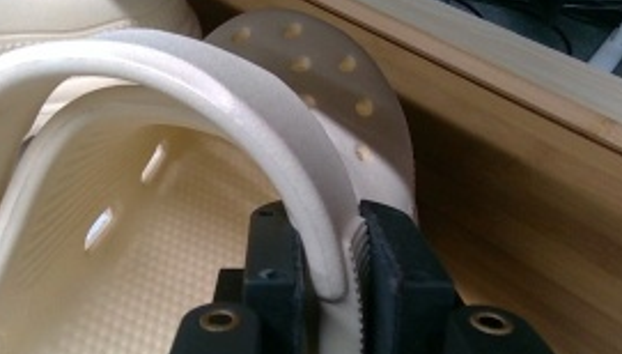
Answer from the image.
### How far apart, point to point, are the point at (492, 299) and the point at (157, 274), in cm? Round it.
14 cm

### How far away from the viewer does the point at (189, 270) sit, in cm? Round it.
18 cm

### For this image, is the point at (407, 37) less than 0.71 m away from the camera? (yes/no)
Yes

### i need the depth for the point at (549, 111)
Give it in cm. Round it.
30 cm

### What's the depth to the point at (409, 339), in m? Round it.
0.07 m

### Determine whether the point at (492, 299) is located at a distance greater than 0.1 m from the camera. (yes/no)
Yes

